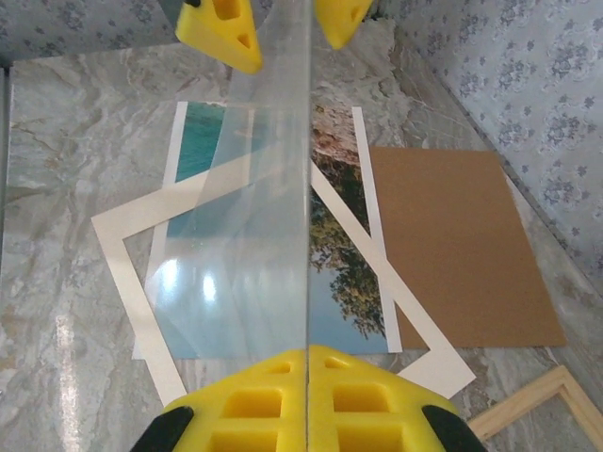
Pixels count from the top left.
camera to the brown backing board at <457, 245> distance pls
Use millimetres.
497 millimetres
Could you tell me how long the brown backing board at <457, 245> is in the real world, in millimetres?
302 millimetres
